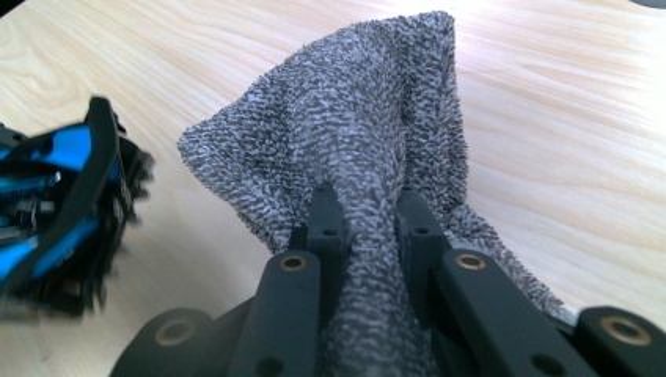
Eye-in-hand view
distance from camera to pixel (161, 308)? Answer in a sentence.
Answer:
Seen from the camera, pixel (161, 308) lies at a depth of 16.9 centimetres.
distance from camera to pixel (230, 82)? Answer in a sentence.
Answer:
Seen from the camera, pixel (230, 82) lies at a depth of 23.8 centimetres.
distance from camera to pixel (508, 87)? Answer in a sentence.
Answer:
Seen from the camera, pixel (508, 87) lies at a depth of 18.3 centimetres.
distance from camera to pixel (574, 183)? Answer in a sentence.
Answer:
Seen from the camera, pixel (574, 183) lies at a depth of 15.2 centimetres.
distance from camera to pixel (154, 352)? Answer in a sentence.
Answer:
Seen from the camera, pixel (154, 352) lies at a depth of 5.1 centimetres.
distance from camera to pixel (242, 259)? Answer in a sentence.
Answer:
Seen from the camera, pixel (242, 259) lies at a depth of 17.1 centimetres.
